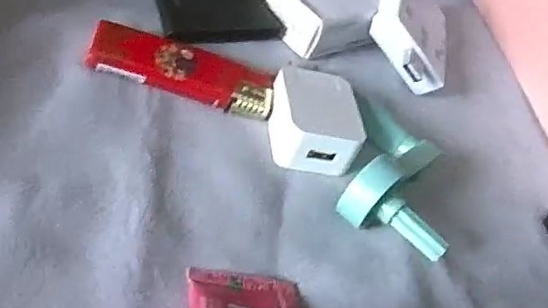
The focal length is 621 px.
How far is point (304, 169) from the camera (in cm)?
25.6
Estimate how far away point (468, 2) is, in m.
0.409
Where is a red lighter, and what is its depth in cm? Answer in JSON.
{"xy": [171, 60], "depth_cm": 24.9}
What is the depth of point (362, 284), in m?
0.229
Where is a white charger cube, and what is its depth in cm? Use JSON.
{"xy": [314, 118], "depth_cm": 24.8}
